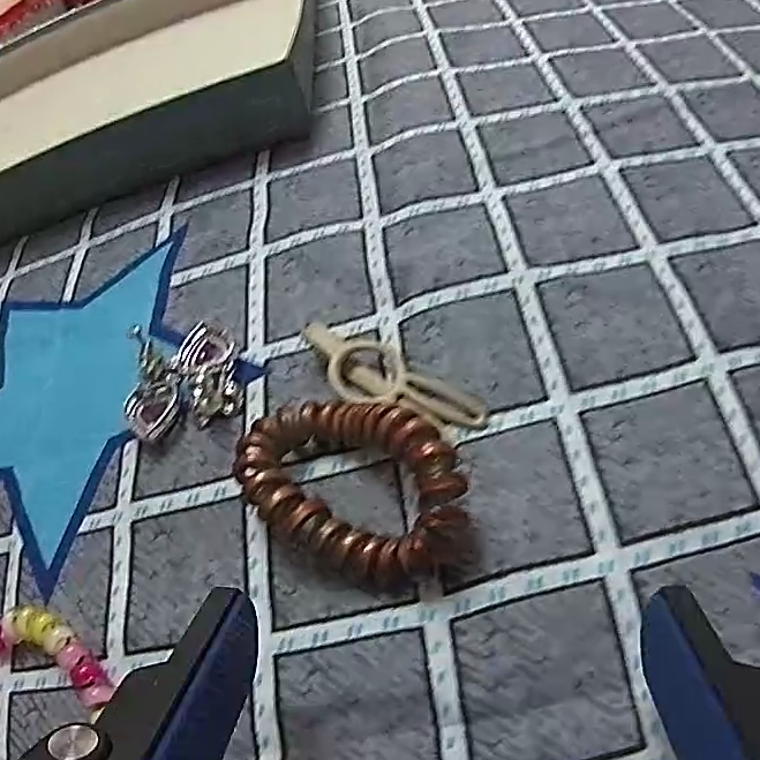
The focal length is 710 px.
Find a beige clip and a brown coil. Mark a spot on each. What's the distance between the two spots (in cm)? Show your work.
Beige clip: at (365, 369), depth ≈ 18.8 cm
Brown coil: at (288, 510), depth ≈ 15.9 cm
Gap across the image ≈ 3.7 cm
Depth gap = 18.8 - 15.9 = 2.9 cm
Total distance = √(gap across the image² + depth gap²) = √(3.7² + 2.9²) = 4.7 cm
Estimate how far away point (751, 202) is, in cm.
20.0
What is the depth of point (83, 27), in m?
0.368
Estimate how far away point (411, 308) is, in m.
0.197
